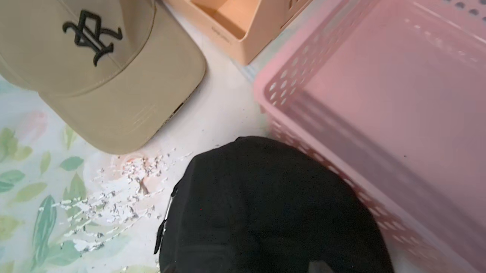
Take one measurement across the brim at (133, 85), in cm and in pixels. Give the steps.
True span ≈ 16.8 cm
Opposite edges: (75, 131), (192, 40)
Apparent span = √((192 − 75)² + (131 − 40)²) = 148 px
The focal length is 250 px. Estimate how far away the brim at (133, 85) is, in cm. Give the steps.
Distance from the camera = focal length × true span ÷ apparent span = 250 × 16.8 ÷ 148 = 28.4 cm
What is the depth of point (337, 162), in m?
0.18
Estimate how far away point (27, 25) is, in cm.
23.9
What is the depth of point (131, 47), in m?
0.28
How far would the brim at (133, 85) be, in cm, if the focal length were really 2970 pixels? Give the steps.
Distance from the camera = focal length × true span ÷ apparent span = 2970 × 16.8 ÷ 148 = 337.1 cm
